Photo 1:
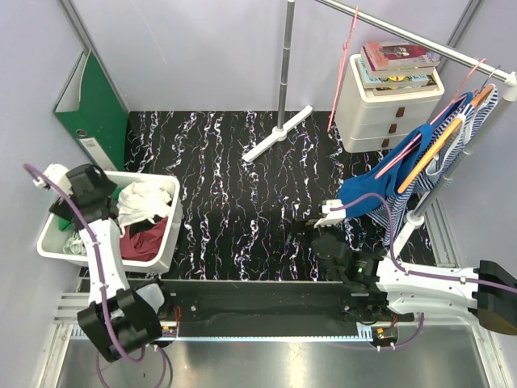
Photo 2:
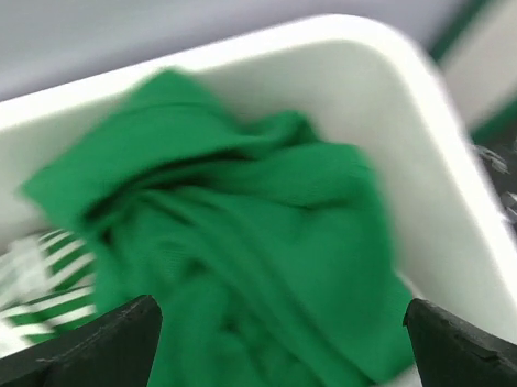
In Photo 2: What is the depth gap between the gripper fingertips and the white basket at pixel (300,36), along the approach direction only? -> That'd be 0.113 metres.
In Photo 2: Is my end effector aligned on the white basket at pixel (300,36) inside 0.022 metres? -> No
